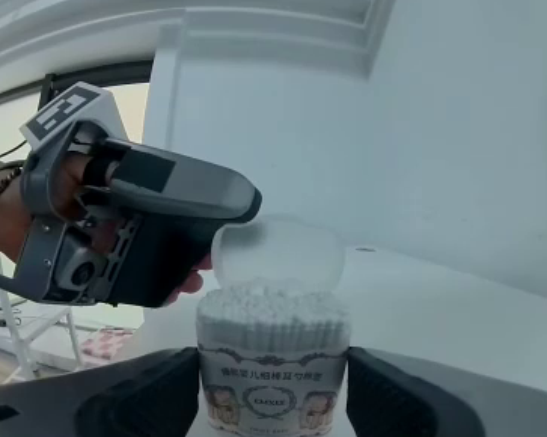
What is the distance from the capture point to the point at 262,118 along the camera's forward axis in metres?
0.986

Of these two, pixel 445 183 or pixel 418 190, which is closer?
pixel 445 183

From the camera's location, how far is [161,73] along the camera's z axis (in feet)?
2.951

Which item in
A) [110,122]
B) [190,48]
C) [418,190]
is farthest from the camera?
[190,48]

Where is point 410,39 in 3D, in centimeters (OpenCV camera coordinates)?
(51.7, -69.5, 67.6)

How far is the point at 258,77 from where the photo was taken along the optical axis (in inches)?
38.58

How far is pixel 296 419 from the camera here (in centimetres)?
7.4

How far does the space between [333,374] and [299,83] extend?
1.164 m

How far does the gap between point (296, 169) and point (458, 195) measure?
64.5cm

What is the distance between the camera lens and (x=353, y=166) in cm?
102.7

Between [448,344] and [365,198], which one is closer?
[448,344]

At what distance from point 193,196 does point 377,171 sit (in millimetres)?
995

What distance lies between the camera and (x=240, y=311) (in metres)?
0.081

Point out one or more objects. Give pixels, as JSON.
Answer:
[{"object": "clear lid", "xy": [281, 256]}]

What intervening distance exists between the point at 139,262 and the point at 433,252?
2.460ft

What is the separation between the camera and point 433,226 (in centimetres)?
61.6

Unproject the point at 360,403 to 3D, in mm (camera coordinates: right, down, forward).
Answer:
(33, 69, 67)

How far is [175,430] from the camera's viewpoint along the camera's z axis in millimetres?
60
